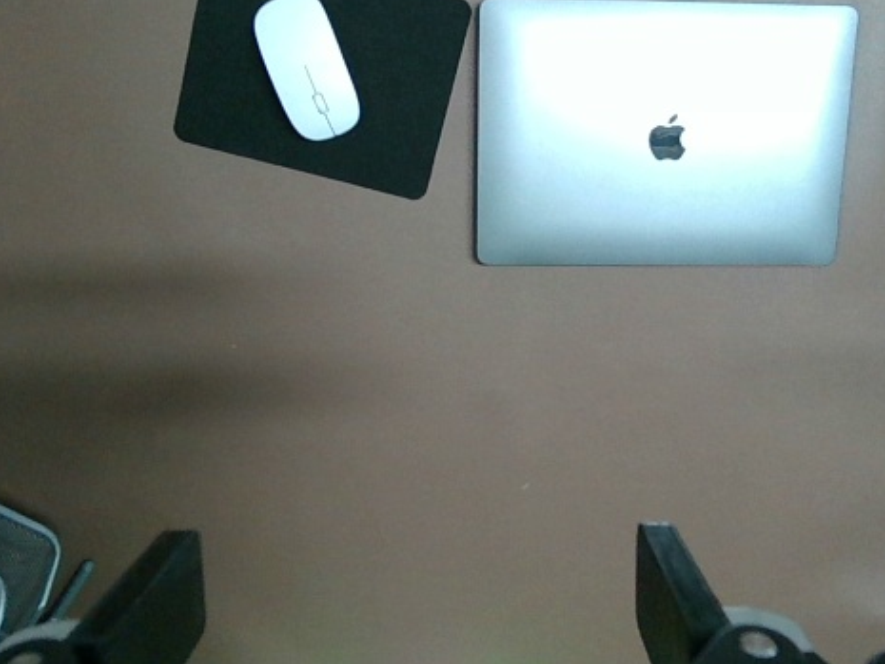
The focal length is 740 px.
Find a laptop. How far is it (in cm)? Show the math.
Pixel: (657, 134)
Edges: (479, 130), (846, 138)
Size in the image = sqrt((846 - 479)^2 + (138 - 130)^2) = 367 px
Real size: about 30.2 cm
Distance = focal length * real size / size in the image = 740 * 30.2 / 367 = 60.9 cm
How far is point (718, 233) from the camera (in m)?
0.613
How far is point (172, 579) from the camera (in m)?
0.135
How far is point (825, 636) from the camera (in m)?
0.689
